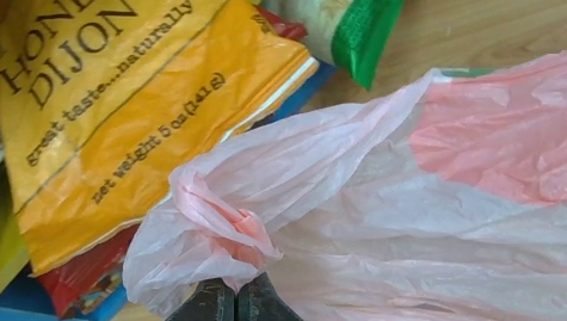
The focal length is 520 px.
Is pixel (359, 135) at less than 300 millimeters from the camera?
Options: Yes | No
Yes
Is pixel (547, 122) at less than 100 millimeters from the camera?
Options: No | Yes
No
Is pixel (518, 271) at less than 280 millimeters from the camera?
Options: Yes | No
Yes
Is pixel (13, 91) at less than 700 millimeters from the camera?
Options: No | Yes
Yes
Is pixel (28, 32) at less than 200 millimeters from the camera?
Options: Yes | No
No
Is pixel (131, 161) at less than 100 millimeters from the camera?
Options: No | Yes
No
